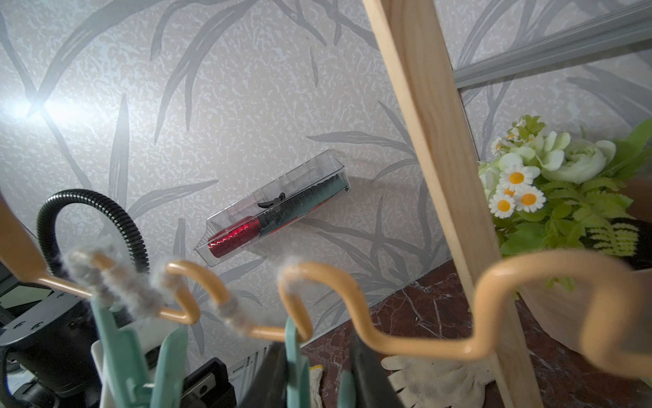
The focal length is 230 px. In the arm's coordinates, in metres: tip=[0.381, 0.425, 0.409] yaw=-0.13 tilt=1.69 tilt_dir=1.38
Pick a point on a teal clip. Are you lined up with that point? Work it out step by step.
Teal clip: pixel (294, 353)
Going straight down, the gripper lands at: (319, 336)
Gap right in the image ≈ -0.005 m
Gap up in the image ≈ -0.014 m
Image right, in the arm's axes = (cos(yaw), sin(yaw)) = (cos(-0.13), sin(-0.13)) = (0.992, -0.130)
Image up, in the arm's axes = (-sin(yaw), cos(yaw)) = (0.130, 0.992)
Move = gap right · image right + gap up · image up = -0.005 · (0.992, -0.130) + (-0.014) · (0.130, 0.992) = (-0.007, -0.013) m
New position = tip + move = (0.381, 0.425) + (-0.007, -0.013) = (0.374, 0.412) m
Distance to move = √((-0.007)² + (-0.013)²) = 0.015 m
Lined up (within 0.02 m)? 0.015 < 0.02, so yes
